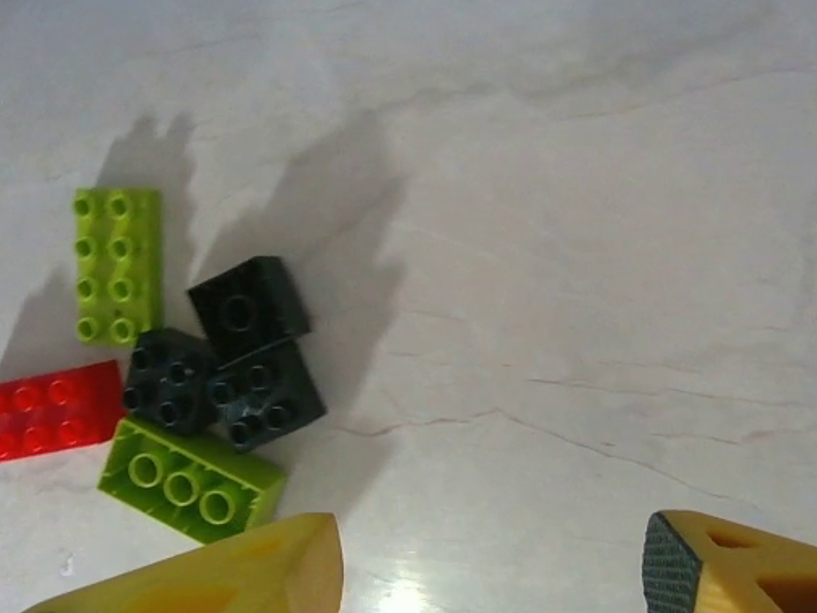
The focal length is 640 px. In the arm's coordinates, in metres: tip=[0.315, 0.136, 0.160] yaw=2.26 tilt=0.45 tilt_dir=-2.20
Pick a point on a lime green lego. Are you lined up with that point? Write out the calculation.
Lime green lego: pixel (115, 265)
Where the gripper would land: (540, 390)
Gap right in the picture ≈ -0.167 m
Gap up in the picture ≈ 0.051 m
Picture right, in the arm's axes = (cos(yaw), sin(yaw)) = (cos(2.26), sin(2.26)) = (-0.636, 0.772)
Picture up, in the arm's axes = (-sin(yaw), cos(yaw)) = (-0.772, -0.636)
Move = gap right × picture right + gap up × picture up = -0.167 × (-0.636, 0.772) + 0.051 × (-0.772, -0.636) = (0.067, -0.161) m
Goal = tip + move = (0.315, 0.136) + (0.067, -0.161) = (0.382, -0.025) m
Distance to move = √(0.067² + (-0.161)²) = 0.174 m
Lined up (within 0.02 m)? 0.174 ≥ 0.02, so no
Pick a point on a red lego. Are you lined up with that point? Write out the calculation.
Red lego: pixel (31, 415)
Where the gripper would land: (540, 390)
Gap right in the picture ≈ -0.200 m
Gap up in the picture ≈ -0.009 m
Picture right, in the arm's axes = (cos(yaw), sin(yaw)) = (cos(2.26), sin(2.26)) = (-0.636, 0.772)
Picture up, in the arm's axes = (-sin(yaw), cos(yaw)) = (-0.772, -0.636)
Move = gap right × picture right + gap up × picture up = -0.200 × (-0.636, 0.772) + (-0.009) × (-0.772, -0.636) = (0.134, -0.149) m
Goal = tip + move = (0.315, 0.136) + (0.134, -0.149) = (0.449, -0.013) m
Distance to move = √(0.134² + (-0.149)²) = 0.200 m
Lined up (within 0.02 m)? 0.200 ≥ 0.02, so no
